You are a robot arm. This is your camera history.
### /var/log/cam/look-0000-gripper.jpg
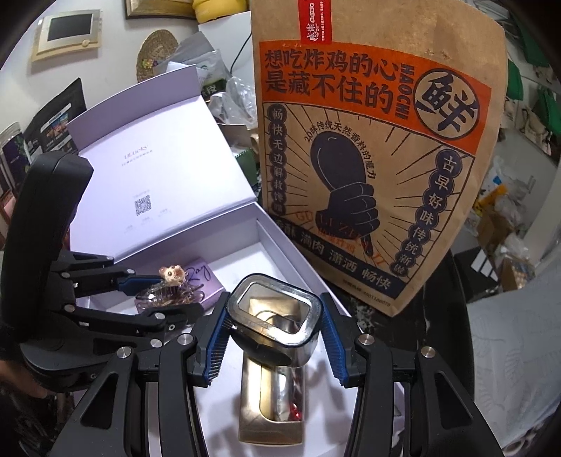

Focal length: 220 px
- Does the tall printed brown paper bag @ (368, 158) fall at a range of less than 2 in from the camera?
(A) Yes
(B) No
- B
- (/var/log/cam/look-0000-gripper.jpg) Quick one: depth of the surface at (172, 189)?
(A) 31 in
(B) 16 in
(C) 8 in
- C
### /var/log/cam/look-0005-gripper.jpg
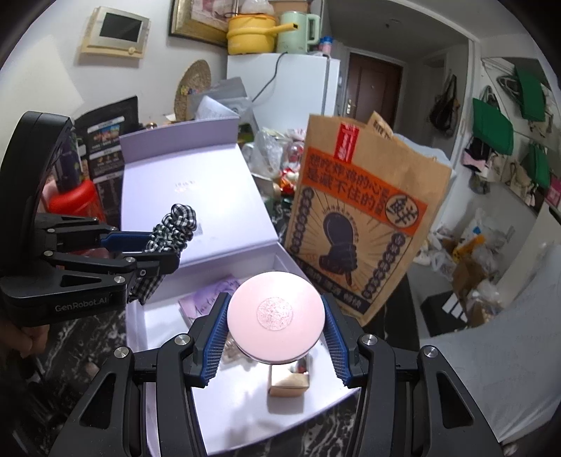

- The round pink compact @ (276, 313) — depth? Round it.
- 4 in
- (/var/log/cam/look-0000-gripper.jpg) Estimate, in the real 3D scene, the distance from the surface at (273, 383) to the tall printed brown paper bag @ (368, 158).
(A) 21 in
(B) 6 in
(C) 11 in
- B
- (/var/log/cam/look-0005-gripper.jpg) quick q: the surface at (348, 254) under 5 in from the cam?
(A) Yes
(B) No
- B
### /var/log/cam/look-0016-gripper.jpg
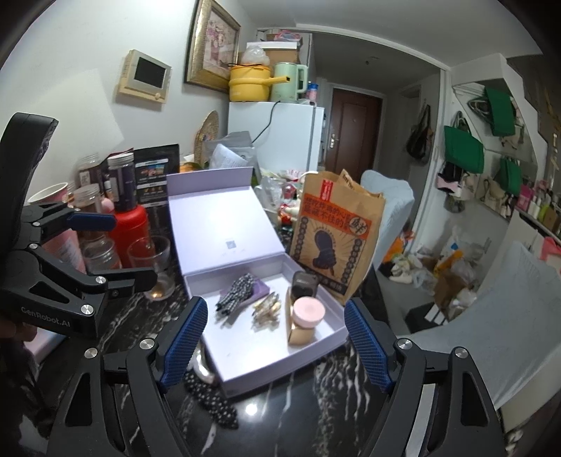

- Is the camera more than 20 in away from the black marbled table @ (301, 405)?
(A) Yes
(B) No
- B
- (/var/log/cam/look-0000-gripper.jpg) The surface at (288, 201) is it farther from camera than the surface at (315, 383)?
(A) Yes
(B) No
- A
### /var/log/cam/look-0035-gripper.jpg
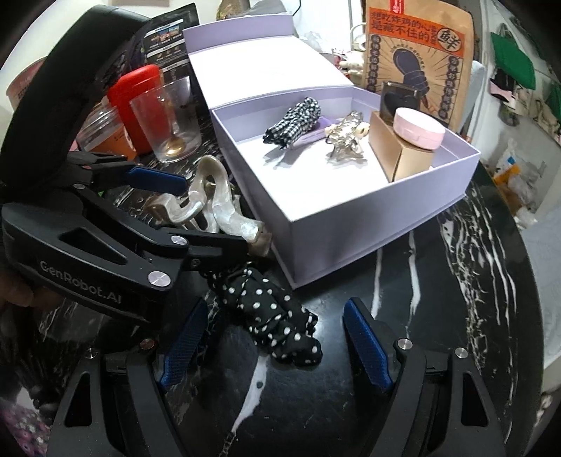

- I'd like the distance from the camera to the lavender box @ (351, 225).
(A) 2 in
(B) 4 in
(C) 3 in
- B
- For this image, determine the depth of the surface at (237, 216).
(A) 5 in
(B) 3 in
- A
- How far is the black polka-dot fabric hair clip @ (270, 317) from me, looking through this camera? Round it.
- 4 in
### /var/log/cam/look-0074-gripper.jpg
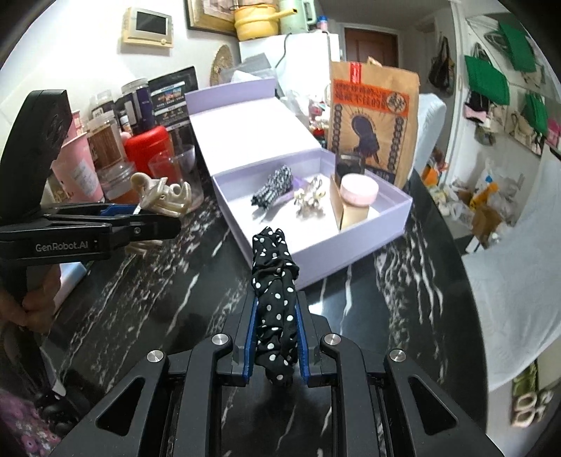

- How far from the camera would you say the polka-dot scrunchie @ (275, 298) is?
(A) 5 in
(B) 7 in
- A
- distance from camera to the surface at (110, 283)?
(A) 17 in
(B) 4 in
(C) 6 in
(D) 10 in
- D
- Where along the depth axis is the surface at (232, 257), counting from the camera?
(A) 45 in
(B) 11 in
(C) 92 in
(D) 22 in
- B
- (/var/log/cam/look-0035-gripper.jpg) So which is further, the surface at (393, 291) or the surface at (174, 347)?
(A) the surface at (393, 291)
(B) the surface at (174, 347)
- A
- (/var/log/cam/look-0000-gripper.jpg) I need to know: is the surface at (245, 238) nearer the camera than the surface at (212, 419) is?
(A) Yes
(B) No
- B
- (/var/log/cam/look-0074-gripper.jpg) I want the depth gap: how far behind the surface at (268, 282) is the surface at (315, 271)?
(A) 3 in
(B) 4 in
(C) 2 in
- B
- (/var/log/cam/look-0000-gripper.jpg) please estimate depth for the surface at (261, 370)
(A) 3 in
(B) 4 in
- B
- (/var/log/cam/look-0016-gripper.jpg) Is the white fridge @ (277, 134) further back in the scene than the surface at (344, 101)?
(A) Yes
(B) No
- B
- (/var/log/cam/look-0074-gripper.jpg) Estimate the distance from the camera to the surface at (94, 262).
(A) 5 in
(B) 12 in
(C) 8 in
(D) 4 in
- B
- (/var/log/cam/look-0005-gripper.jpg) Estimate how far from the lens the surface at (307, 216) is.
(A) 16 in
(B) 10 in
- B
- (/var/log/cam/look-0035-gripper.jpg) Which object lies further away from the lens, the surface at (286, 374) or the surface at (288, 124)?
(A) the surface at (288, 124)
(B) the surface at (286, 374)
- A
